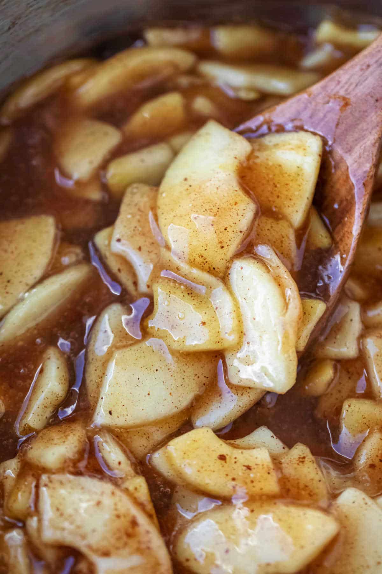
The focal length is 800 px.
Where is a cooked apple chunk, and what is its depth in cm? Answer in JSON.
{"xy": [206, 200], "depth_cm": 20.4}
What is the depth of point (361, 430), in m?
0.21
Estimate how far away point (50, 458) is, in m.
0.19
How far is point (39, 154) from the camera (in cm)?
24.5
